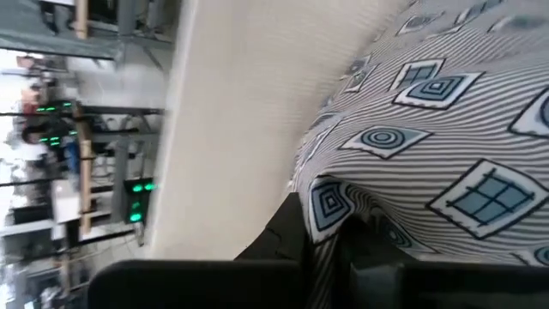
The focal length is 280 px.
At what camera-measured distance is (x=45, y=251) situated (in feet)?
9.497

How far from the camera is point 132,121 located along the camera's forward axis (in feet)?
11.052

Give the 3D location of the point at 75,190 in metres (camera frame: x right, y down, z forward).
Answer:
(-1.922, 0.313, 2.627)

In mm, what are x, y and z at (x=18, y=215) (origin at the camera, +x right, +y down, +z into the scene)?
(-2691, 599, 2860)

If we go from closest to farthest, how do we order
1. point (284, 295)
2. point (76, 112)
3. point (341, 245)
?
point (284, 295), point (341, 245), point (76, 112)

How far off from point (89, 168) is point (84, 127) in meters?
0.370

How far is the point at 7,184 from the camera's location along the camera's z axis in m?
2.858

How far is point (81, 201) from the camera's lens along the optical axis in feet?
8.683

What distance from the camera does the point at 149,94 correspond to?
127.23 inches

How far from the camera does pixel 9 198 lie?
9.362 feet

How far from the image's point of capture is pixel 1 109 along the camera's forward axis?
9.979ft

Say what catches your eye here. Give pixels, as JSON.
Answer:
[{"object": "cloth", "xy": [446, 147]}]

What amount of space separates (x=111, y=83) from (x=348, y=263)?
428.1 centimetres

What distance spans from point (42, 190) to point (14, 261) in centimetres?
73.1

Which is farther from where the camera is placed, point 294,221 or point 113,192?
point 113,192

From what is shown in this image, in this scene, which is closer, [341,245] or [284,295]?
[284,295]

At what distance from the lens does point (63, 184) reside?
2.591 metres

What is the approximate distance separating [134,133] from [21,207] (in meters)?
1.528
